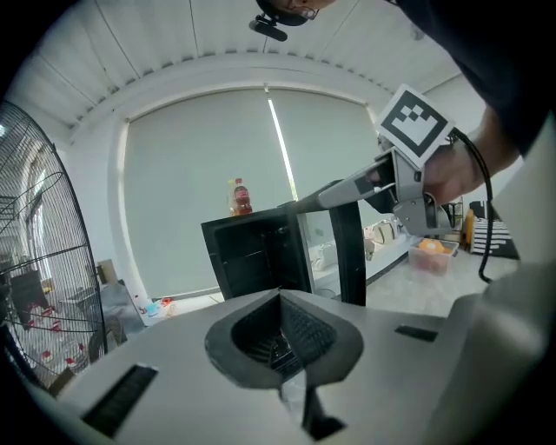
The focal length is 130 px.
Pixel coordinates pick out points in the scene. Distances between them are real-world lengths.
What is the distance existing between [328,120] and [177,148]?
1.787 metres

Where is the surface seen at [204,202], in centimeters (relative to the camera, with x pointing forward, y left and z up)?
(110.2, 63.6, 19.7)

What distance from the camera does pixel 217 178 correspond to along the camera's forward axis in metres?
1.119

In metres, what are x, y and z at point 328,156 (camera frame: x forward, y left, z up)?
(1.361, -0.625, 0.787)

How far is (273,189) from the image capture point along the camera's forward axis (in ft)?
4.052

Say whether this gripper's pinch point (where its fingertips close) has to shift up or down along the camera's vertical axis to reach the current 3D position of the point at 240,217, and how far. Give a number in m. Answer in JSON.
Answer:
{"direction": "up", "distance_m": 0.078}

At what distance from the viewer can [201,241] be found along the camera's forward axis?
1.108 m

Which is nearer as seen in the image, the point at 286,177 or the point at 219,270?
the point at 219,270

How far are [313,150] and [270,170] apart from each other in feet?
1.837

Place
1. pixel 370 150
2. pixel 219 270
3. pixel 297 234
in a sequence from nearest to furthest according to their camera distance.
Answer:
pixel 219 270, pixel 297 234, pixel 370 150

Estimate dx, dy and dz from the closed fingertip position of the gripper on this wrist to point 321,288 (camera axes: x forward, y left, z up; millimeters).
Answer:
(1034, -440, -553)

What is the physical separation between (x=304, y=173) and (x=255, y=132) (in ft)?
2.162

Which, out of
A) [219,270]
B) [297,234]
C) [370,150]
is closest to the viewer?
[219,270]

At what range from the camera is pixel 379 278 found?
1.337 meters

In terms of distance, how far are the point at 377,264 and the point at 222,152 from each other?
82.08 inches

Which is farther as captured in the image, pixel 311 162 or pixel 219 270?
pixel 311 162

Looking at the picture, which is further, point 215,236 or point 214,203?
point 214,203

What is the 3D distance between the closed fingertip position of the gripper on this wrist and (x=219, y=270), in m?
0.388

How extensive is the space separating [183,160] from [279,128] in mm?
1029

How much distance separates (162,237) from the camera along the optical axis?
1020mm

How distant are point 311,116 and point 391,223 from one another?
5.565 ft

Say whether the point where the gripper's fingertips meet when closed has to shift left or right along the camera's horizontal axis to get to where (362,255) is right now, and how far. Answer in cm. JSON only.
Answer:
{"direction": "right", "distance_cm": 14.0}

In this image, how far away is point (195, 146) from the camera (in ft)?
3.460

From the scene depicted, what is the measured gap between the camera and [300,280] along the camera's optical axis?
561mm

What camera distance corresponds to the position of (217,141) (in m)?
1.099

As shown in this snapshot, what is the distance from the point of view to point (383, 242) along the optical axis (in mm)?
1372

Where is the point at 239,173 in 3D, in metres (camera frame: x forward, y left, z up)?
(1.160, 0.331, 0.480)
